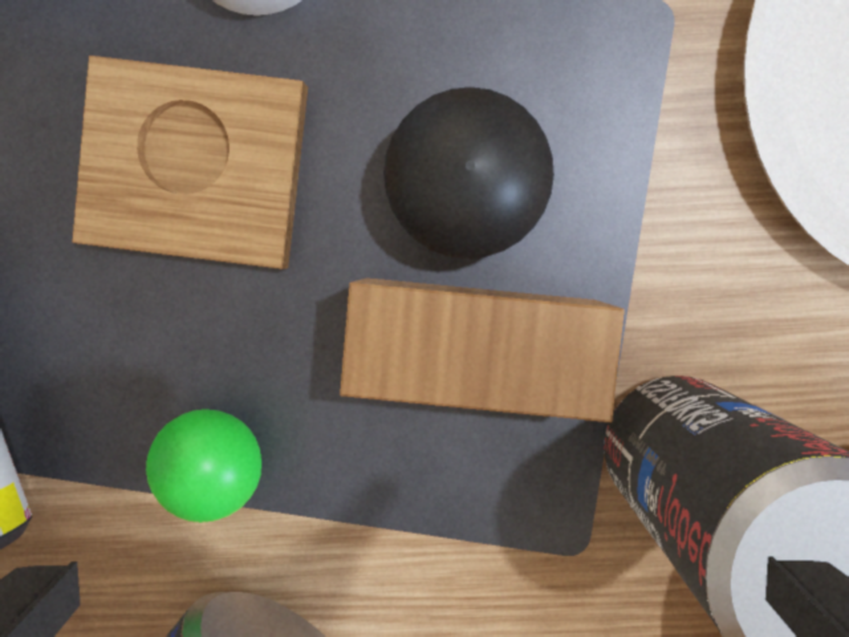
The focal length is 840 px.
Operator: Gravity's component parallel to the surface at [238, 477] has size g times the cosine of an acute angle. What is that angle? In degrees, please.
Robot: 39°
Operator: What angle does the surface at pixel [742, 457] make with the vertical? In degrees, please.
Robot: 0°
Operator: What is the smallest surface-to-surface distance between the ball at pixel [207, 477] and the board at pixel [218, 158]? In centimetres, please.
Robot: 5.4 cm
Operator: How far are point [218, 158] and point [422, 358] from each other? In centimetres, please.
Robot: 11.4 cm
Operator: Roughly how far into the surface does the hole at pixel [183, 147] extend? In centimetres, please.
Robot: 0.8 cm
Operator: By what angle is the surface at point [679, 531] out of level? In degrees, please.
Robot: 90°
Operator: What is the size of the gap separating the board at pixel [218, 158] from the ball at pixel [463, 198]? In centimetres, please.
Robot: 3.6 cm
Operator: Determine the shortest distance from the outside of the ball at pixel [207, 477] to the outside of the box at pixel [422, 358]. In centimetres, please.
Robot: 4.2 cm
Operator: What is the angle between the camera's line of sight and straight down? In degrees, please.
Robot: 5°
